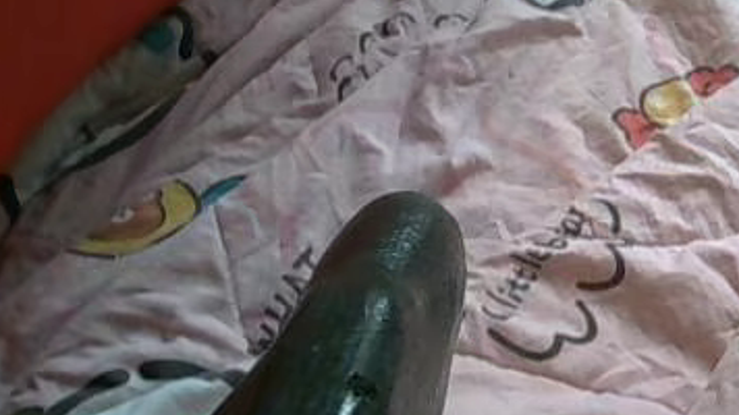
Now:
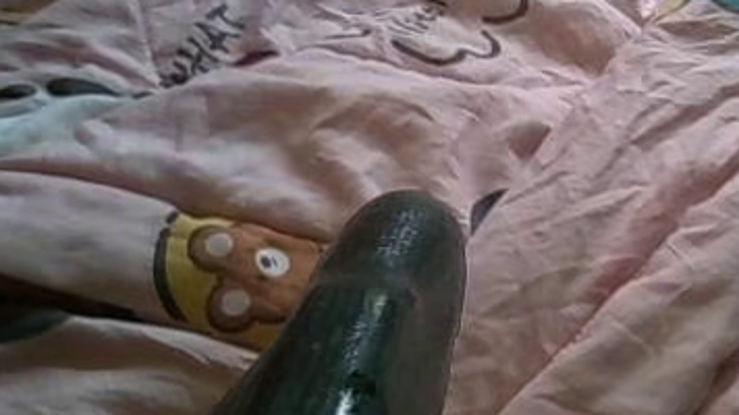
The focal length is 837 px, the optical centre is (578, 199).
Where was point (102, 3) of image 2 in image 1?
[190, 259]
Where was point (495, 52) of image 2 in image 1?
[591, 334]
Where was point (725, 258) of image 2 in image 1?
out of view
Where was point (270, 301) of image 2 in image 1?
out of view
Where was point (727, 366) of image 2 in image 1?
out of view
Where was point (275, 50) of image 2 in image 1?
hidden
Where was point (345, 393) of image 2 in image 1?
on the gripper
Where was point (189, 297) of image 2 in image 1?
out of view
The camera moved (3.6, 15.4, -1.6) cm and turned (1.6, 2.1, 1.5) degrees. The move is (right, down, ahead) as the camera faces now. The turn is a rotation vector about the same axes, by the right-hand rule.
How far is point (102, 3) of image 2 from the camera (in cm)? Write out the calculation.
In image 1: (190, 259)
Lens distortion: small
Corrected for the turn = (190, 259) rotated by (-1.6, -2.1, -1.5) degrees = (153, 295)
Parallax in y = 295 - 3 = 292 px
Pixels from centre = 295 - 199 = 96 px
Depth = (focal length × move down - pixels from centre × move ahead) / parallax = (837 × 15.4 - 96 × (-1.6)) / 292 = (12889.8 - (-153.6)) / 292 = 13043.4 / 292 = 44.7 cm
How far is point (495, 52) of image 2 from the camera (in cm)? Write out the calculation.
In image 1: (591, 334)
Lens distortion: small
Corrected for the turn = (591, 334) rotated by (-1.6, -2.1, -1.5) degrees = (564, 358)
Parallax in y = 358 - 52 = 306 px
Pixels from centre = 358 - 199 = 159 px
Depth = (focal length × move down - pixels from centre × move ahead) / parallax = (837 × 15.4 - 159 × (-1.6)) / 306 = (12889.8 - (-254.4)) / 306 = 13144.2 / 306 = 43.0 cm
